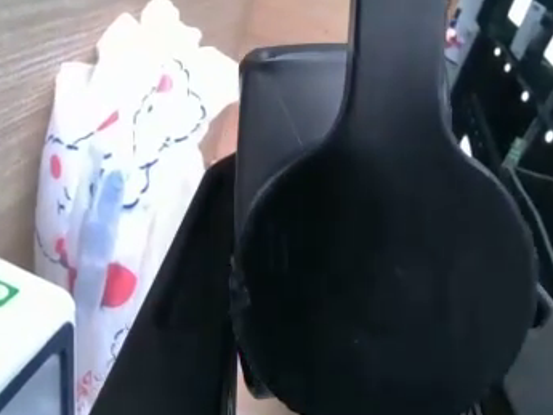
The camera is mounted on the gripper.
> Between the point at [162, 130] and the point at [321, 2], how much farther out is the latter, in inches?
around 15.2 inches
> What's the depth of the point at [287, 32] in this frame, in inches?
around 27.8 inches
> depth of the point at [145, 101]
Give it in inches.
around 11.9 inches
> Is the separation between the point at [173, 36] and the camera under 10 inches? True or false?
false
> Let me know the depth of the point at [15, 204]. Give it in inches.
around 11.4 inches
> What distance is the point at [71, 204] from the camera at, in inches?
around 11.7 inches
